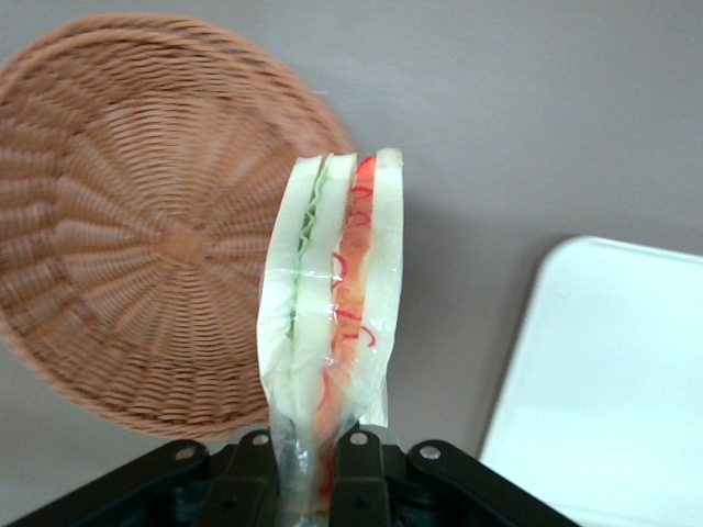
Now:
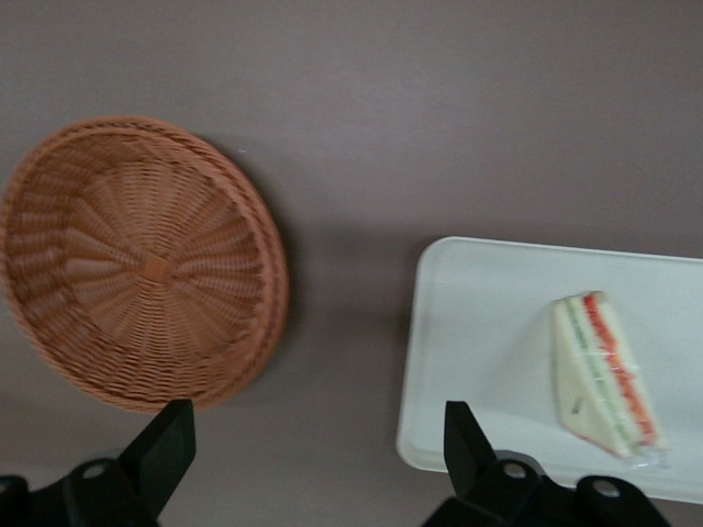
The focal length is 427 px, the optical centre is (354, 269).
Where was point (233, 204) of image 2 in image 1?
hidden
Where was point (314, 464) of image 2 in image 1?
hidden
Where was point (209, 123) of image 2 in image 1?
[278, 47]
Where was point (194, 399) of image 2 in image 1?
[222, 423]
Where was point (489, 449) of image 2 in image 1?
on the gripper
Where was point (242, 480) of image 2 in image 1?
hidden
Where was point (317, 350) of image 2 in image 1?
hidden
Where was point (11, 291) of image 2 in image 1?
out of view
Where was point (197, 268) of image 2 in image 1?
[241, 248]
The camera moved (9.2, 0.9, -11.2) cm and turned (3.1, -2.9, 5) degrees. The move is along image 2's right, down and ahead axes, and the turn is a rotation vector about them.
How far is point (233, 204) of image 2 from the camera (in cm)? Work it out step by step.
In image 1: hidden, so can't triangulate
Estimated depth ≈ 41.6 cm
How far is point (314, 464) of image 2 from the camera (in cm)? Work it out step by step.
In image 1: hidden, so can't triangulate
Estimated depth ≈ 49.8 cm
